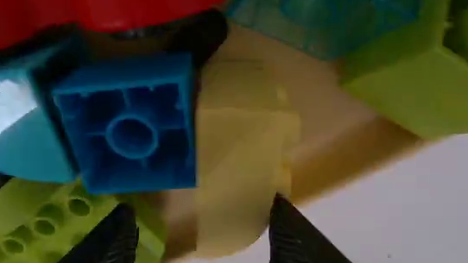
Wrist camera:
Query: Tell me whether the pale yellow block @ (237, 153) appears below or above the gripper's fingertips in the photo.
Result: The pale yellow block @ (237, 153) appears above the gripper's fingertips in the photo.
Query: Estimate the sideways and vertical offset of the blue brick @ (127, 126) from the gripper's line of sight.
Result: 19 millimeters to the left and 29 millimeters up.
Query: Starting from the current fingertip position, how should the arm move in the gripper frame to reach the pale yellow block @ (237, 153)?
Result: The pale yellow block @ (237, 153) is 8 millimeters to the right, 25 millimeters up and 4 millimeters back.
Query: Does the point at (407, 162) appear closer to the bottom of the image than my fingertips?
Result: No.
